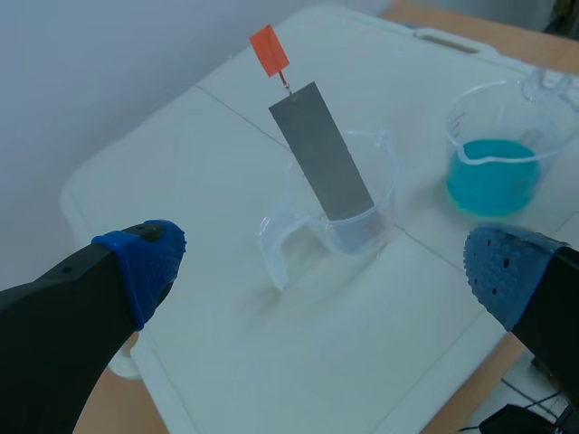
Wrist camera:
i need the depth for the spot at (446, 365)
27.0 cm

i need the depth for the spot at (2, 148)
57.2 cm

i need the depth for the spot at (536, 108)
30.1 cm

